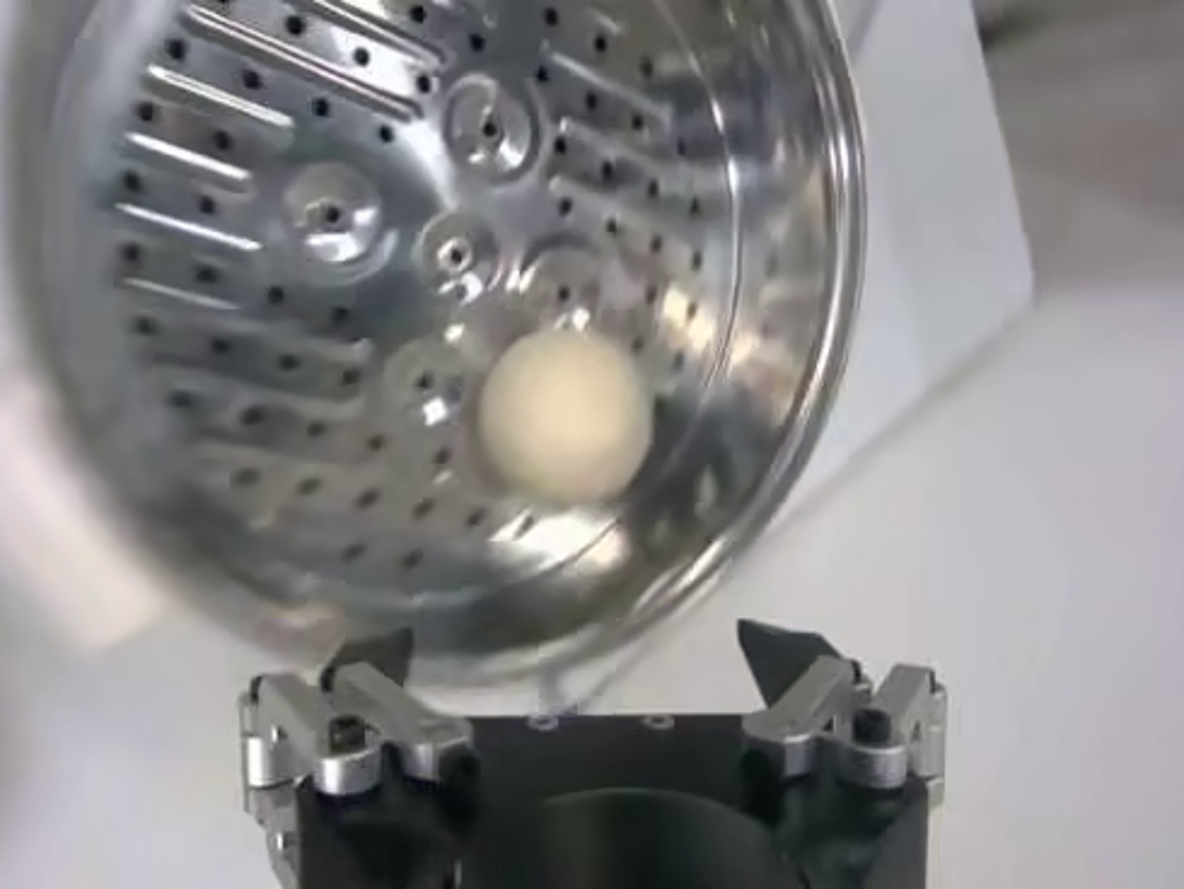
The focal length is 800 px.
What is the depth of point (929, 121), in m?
0.63
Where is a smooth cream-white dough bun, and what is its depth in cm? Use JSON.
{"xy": [564, 397], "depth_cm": 32.3}
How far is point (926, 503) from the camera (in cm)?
58.3
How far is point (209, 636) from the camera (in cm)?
44.5
